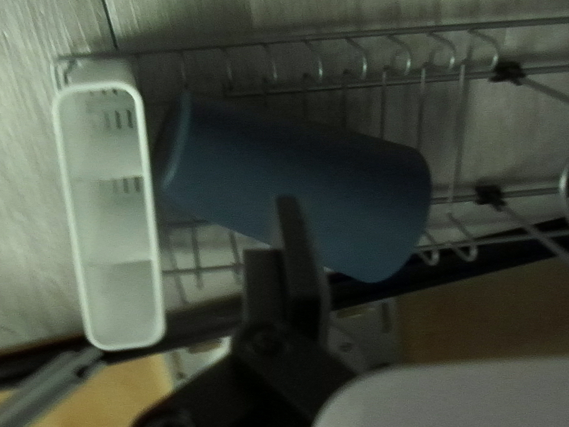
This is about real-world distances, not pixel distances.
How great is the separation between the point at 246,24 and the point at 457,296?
275 millimetres

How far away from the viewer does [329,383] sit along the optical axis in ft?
0.33

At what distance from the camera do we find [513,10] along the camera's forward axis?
435 mm

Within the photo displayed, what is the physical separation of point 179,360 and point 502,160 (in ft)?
0.94

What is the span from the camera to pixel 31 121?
1.321ft

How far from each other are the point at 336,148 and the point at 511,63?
6.48 inches

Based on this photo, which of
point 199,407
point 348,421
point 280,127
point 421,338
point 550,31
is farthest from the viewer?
point 421,338

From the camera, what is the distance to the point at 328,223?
35.7 cm

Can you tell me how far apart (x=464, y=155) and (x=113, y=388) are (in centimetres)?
32.5

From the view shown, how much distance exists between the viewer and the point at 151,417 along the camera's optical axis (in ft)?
0.32

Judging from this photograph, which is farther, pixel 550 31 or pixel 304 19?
pixel 550 31

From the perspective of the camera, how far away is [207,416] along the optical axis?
100 millimetres

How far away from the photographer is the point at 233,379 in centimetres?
10.7

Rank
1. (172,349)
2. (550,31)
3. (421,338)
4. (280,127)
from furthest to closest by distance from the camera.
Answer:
(421,338), (172,349), (550,31), (280,127)

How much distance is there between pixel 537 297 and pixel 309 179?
0.934 feet

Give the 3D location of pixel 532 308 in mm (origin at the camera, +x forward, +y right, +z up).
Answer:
(546, 202, -78)

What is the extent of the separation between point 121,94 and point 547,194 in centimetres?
32.9

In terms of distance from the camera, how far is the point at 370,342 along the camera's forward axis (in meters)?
0.53

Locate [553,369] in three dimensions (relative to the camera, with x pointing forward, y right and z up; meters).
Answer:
(0.086, 0.034, -0.020)

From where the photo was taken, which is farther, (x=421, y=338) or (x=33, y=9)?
(x=421, y=338)

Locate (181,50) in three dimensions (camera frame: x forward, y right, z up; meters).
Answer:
(0.402, -0.066, 0.103)

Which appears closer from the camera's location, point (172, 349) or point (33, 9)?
point (33, 9)

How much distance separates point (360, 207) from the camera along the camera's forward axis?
1.178ft
